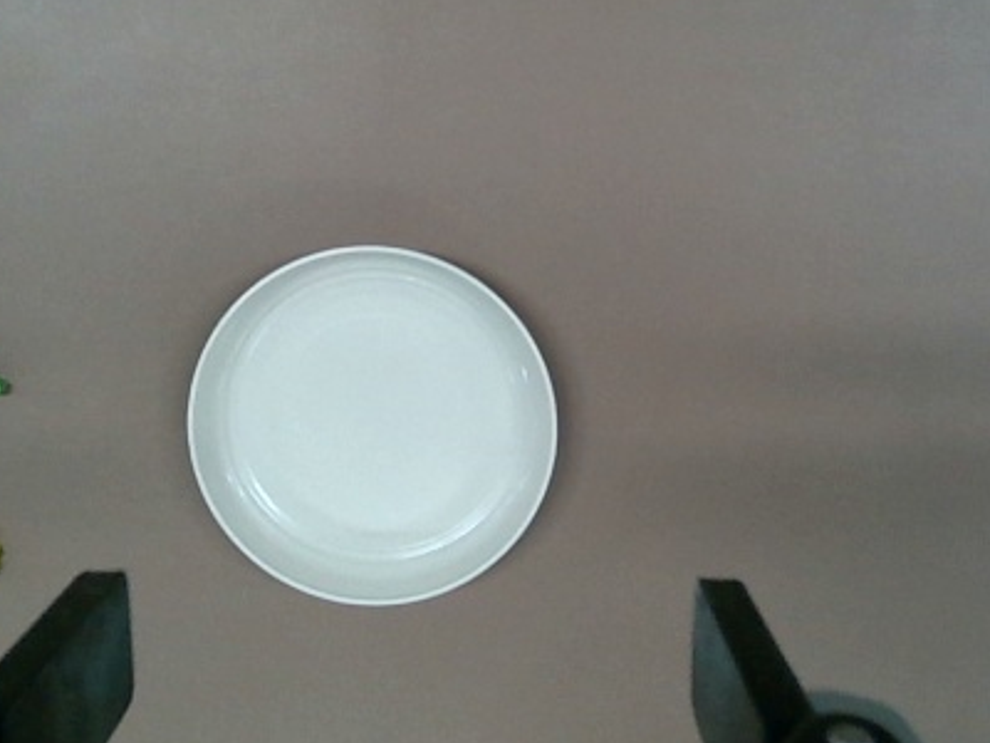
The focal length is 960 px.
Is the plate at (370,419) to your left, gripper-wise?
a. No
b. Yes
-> b
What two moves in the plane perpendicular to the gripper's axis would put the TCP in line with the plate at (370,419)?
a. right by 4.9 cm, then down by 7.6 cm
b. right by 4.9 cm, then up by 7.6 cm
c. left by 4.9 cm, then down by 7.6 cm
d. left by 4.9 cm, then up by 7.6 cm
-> c
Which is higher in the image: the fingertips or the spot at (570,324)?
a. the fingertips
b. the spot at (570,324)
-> b
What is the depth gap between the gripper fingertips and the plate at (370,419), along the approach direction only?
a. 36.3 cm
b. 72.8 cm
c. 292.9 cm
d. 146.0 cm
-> a
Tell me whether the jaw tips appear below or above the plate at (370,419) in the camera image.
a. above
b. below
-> b
